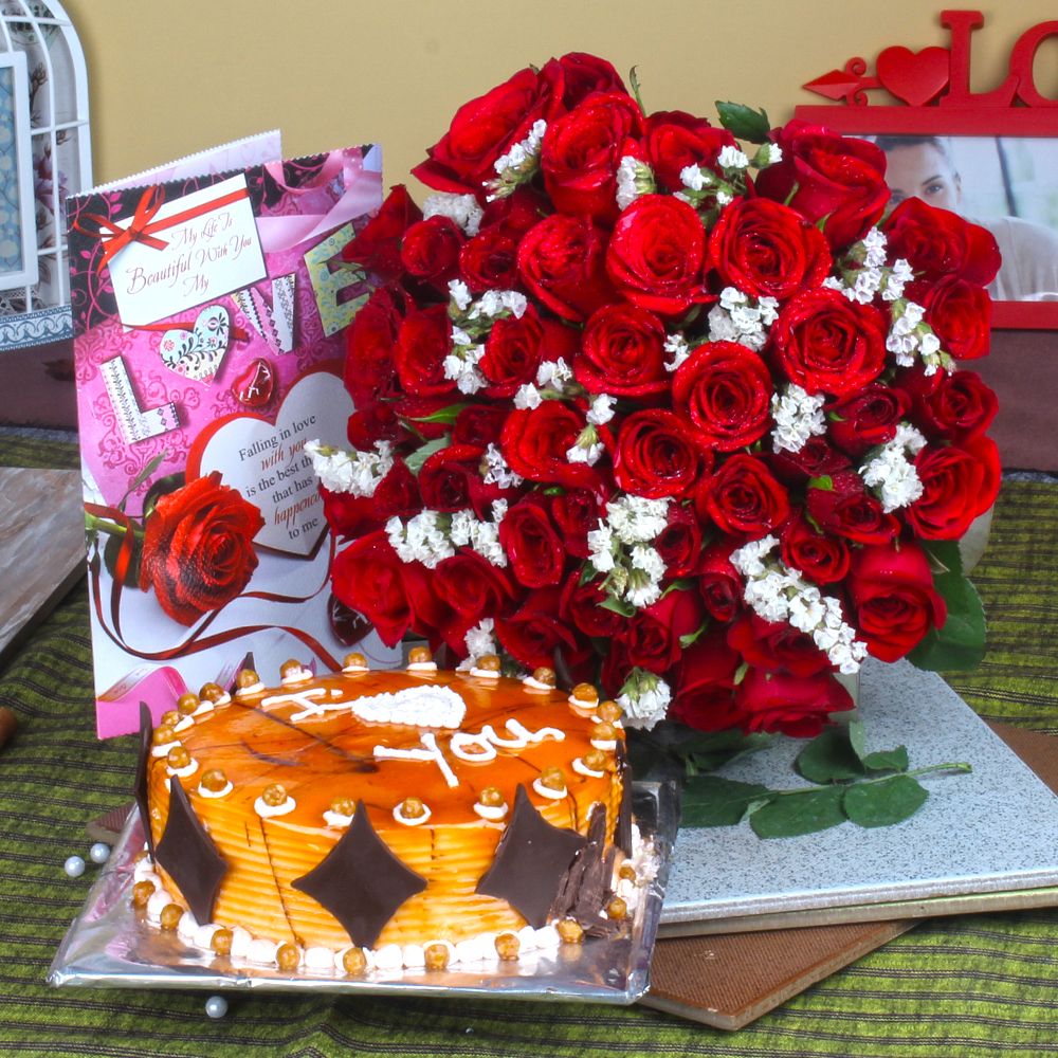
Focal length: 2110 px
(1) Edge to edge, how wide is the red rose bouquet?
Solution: approx. 33.0 centimeters
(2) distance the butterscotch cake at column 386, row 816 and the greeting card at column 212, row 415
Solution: approx. 27.8 centimeters
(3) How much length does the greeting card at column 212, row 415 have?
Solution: approx. 27.7 centimeters
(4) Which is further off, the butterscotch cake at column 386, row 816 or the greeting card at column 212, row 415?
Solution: the greeting card
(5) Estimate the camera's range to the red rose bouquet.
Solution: approx. 97.5 centimeters
